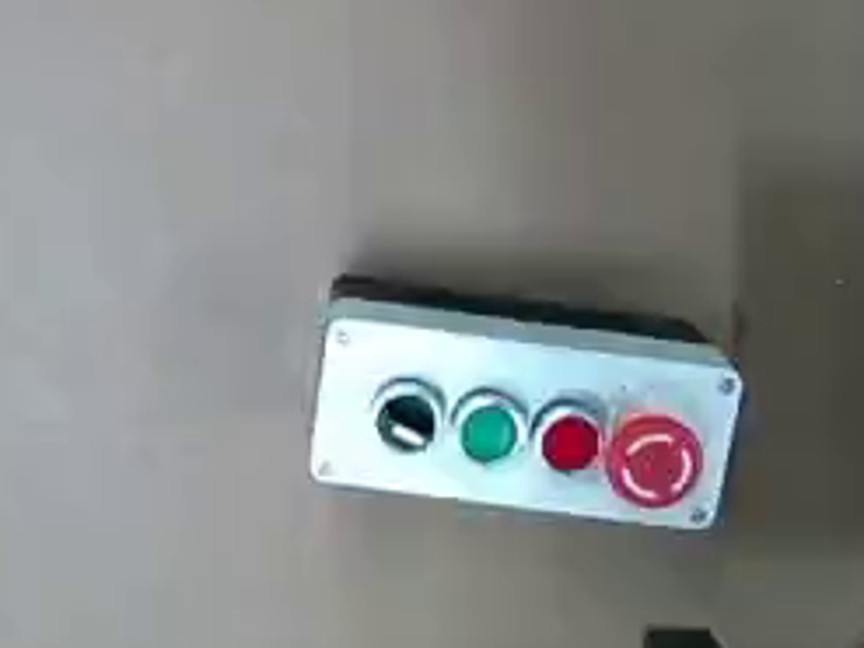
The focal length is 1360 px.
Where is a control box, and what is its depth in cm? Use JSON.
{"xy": [452, 397], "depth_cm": 55.1}
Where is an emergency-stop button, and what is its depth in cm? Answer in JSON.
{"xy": [655, 453], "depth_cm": 53.9}
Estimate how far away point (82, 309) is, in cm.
61.7
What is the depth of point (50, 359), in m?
0.622
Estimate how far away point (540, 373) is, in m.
0.551
